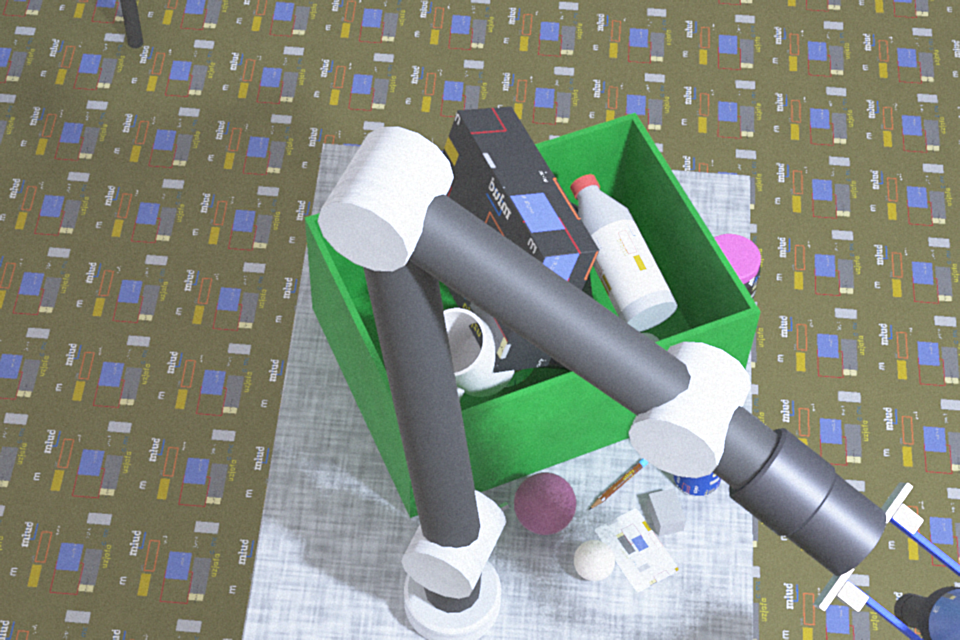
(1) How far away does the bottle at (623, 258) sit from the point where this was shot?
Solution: ~2.0 m
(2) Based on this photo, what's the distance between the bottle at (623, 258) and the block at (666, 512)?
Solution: ~0.3 m
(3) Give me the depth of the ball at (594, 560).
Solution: ~1.9 m
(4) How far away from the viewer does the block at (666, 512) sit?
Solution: ~2.0 m
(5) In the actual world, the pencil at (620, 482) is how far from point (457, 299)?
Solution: ~0.3 m
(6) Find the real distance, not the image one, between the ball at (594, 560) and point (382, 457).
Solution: ~0.3 m
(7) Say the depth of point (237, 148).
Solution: ~3.2 m
